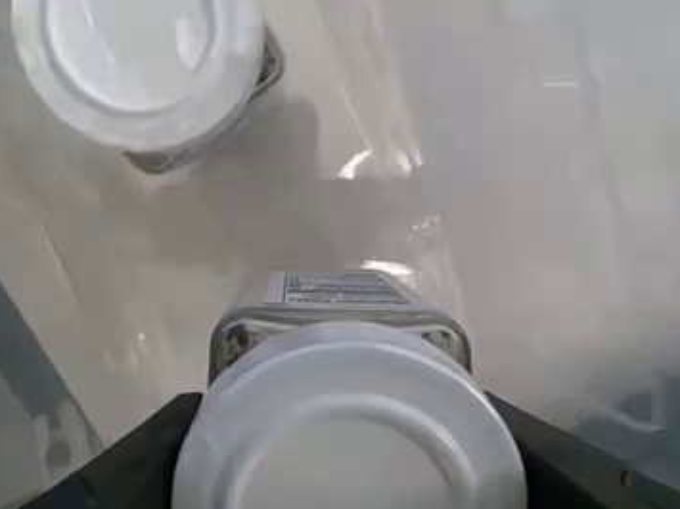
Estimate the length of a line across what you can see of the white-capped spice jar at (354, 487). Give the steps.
Physical size ≈ 4.5 cm
Opposite edges: (173, 487), (525, 487)
Size in pixels = 525 - 173 = 352 px
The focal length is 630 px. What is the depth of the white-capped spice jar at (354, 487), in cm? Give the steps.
Depth = focal length × physical size / size in pixels = 630 × 4.5 / 352 = 8.1 cm
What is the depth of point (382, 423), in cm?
7.8
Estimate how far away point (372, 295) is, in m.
0.12
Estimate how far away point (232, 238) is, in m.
0.23
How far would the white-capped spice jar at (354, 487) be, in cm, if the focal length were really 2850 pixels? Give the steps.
Depth = focal length × physical size / size in pixels = 2850 × 4.5 / 352 = 36.4 cm
